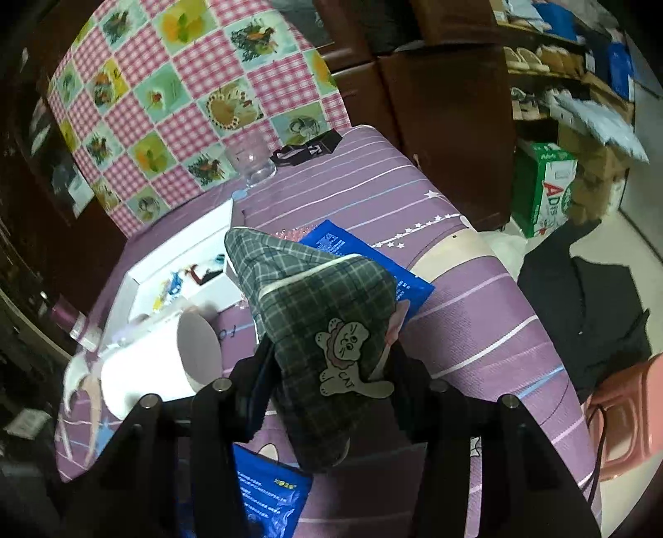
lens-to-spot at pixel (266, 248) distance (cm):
11.8
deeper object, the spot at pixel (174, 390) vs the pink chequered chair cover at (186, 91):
pink chequered chair cover at (186, 91)
